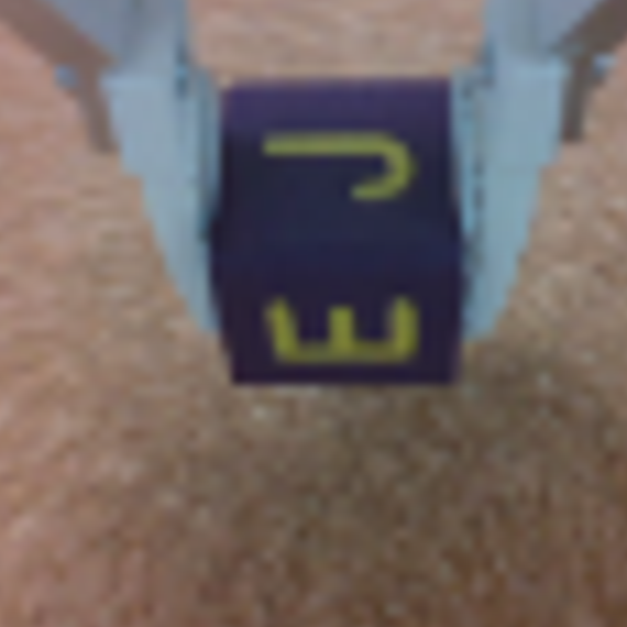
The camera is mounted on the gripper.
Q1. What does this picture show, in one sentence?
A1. A gripper with pale blue-grey fingers holds a dark purple block marked with yellow-green letters above a blurry brownish surface.

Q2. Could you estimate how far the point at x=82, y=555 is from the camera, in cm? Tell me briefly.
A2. About 21.1 centimeters.

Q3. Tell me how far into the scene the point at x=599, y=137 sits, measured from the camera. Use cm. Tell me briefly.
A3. I'd say 24.9 centimeters.

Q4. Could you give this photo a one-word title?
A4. Grasped

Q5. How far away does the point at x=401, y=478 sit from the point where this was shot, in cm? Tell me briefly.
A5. About 21.2 centimeters from the camera.

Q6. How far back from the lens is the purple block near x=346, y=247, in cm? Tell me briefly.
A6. The purple block near x=346, y=247 sits about 16.7 centimeters away.

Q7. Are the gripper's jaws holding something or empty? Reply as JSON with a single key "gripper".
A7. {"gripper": "holding something"}

